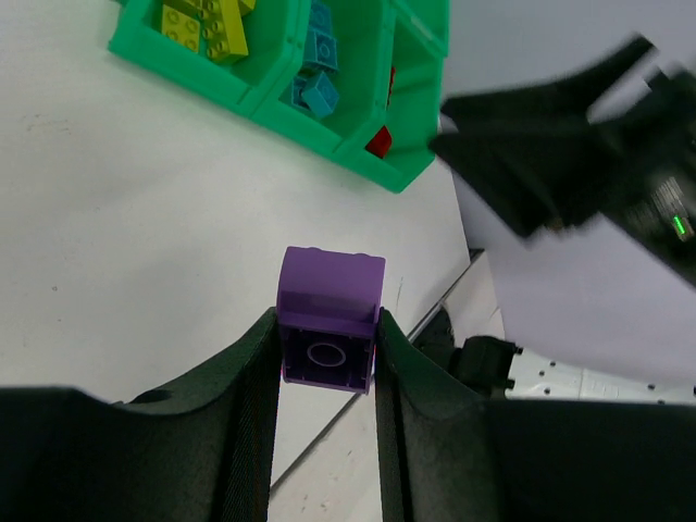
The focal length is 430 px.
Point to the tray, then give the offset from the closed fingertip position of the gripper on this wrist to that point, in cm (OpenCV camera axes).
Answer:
(261, 96), offset (-6.8, -16.3, 21.9)

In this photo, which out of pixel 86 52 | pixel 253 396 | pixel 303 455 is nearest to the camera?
pixel 253 396

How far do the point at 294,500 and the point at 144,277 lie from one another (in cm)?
29.6

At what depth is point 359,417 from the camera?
1.790ft

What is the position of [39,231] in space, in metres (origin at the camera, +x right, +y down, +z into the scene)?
(-0.209, -0.022, 0.287)

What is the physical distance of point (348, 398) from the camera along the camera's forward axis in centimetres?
53.4

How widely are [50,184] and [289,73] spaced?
20.2 cm

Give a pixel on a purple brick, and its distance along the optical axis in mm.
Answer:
(330,315), 129 mm

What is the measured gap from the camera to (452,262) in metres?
0.741

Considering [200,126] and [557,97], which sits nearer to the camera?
[557,97]

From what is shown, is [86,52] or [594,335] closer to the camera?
[86,52]

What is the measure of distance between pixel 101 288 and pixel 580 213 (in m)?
0.322

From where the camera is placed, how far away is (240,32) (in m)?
0.366

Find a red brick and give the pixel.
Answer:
(378, 141)

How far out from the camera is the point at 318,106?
42.7cm

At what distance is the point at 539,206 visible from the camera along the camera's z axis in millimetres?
219

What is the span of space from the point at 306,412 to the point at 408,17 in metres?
0.462

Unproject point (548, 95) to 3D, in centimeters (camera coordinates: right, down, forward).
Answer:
(11.9, -9.9, 24.9)

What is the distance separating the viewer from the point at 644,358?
74.2 cm

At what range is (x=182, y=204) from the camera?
0.365 meters
